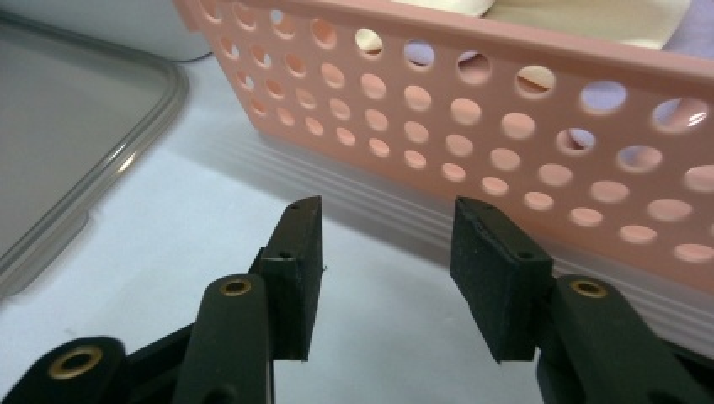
the depth at point [600, 207], in inches? Format: JSON
Answer: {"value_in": 4.4}
the depth at point [42, 120], in inches? Format: JSON
Answer: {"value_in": 8.1}
the depth at point [521, 339], in inches? Format: JSON
Answer: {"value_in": 2.9}
the depth at point [332, 101], in inches? Format: JSON
Answer: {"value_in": 5.2}
the depth at point [263, 197], in inches? Format: JSON
Answer: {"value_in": 6.4}
the depth at point [600, 216], in inches? Format: JSON
Answer: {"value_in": 4.5}
Between point [600, 216] and point [332, 101], how far is it, in inches? Format: JSON
Answer: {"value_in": 3.8}
